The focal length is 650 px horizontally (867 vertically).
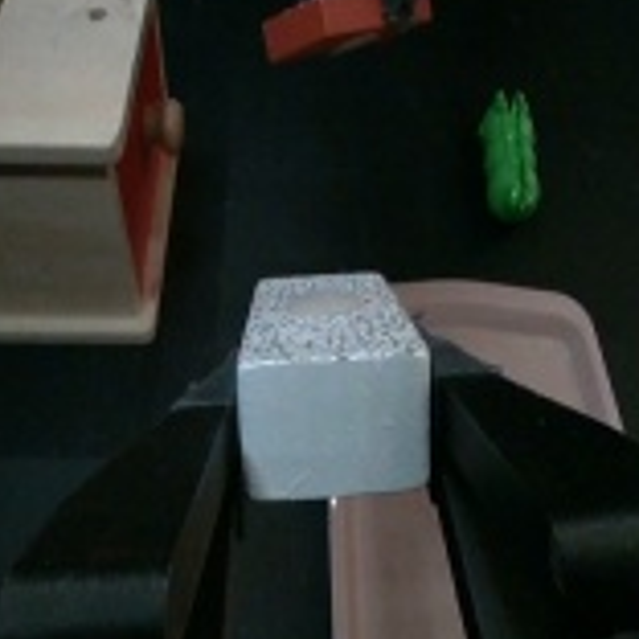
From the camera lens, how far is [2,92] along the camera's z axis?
0.924 feet

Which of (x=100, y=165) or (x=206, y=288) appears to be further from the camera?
(x=206, y=288)

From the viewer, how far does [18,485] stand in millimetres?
322

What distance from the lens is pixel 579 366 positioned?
37.5 centimetres

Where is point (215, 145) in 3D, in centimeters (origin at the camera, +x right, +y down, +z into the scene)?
(-7.4, -9.2, 44.9)

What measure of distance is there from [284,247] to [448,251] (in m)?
0.106

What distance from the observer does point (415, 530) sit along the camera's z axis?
32.6 cm

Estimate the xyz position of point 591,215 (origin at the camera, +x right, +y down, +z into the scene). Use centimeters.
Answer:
(18.8, -5.5, 44.1)

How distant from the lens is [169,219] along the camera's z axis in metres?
0.414

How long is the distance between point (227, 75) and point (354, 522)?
0.284 meters

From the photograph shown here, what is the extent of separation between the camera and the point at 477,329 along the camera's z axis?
1.271ft

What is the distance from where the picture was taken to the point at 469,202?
0.438 m

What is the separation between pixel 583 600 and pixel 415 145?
0.408 m

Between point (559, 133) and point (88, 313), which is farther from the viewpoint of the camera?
point (559, 133)

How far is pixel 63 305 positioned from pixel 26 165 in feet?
0.265

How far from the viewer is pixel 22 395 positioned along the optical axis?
0.346 metres

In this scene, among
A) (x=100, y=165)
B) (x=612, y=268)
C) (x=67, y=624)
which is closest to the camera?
(x=67, y=624)
